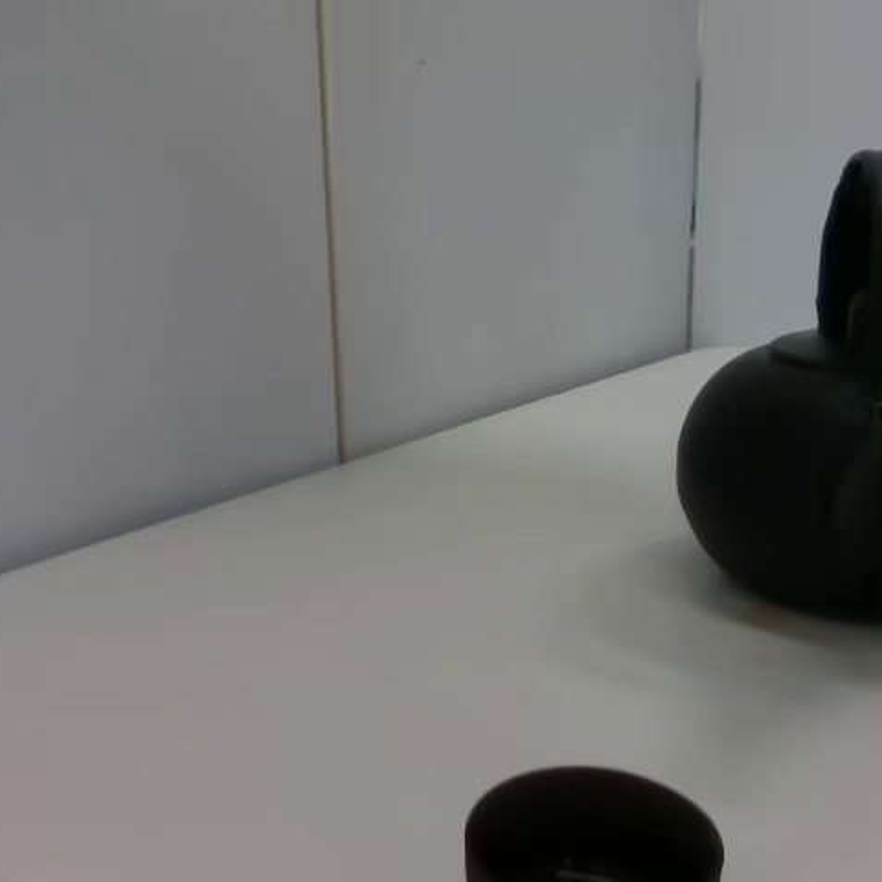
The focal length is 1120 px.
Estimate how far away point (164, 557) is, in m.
0.49
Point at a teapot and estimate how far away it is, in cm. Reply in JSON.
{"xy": [833, 449], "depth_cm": 35.9}
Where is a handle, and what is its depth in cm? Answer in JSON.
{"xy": [870, 261], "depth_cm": 36.3}
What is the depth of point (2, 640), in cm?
41.2
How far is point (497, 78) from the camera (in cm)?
68.6
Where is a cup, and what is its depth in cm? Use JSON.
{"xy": [552, 825], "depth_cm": 25.6}
